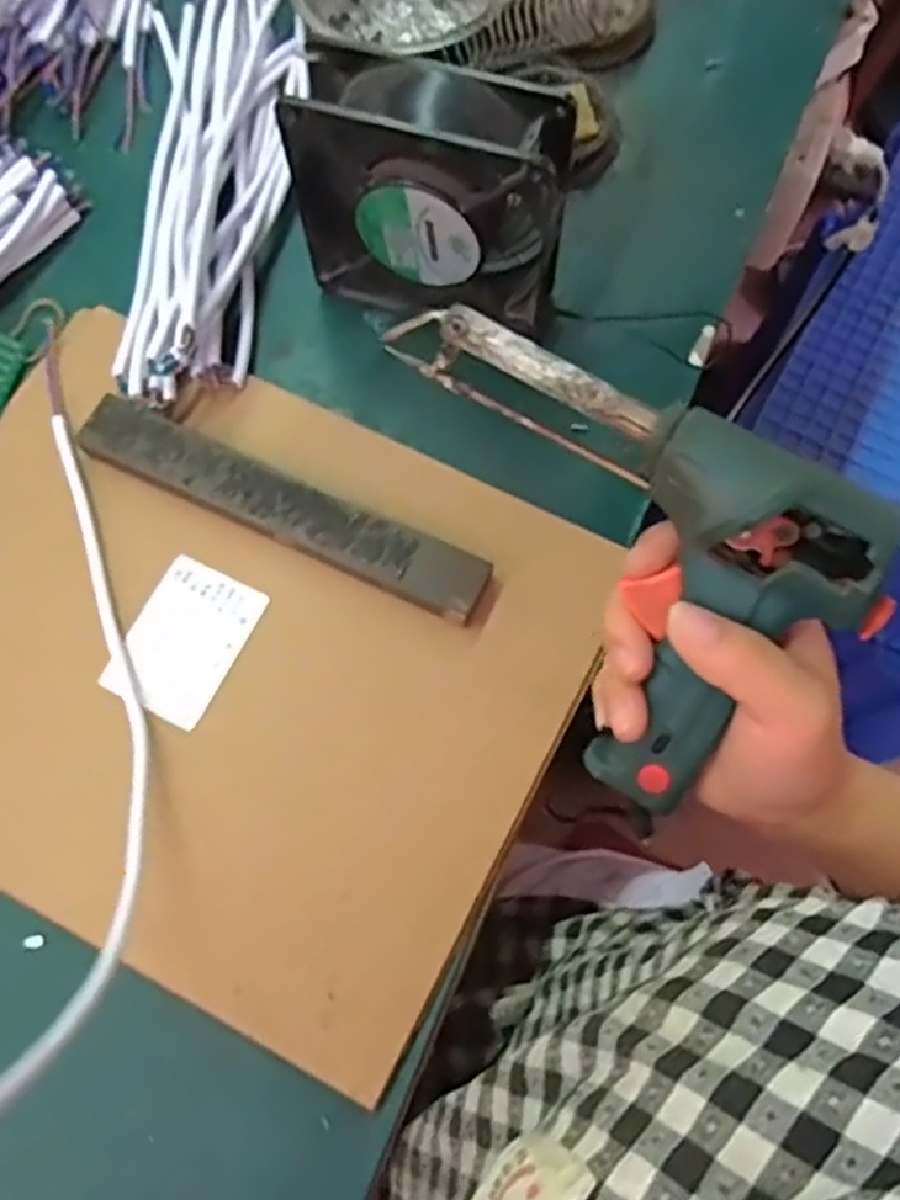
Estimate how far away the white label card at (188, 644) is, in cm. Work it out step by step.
Edge pixels: (227, 575), (148, 710)
Actual span ~ 7.1 cm
Apparent span = sqrt((227 - 148)**2 + (710 - 575)**2) = 156 px
Focal length ~ 870 px
Distance = focal length * actual span / apparent span = 870 * 7.1 / 156 = 39.6 cm
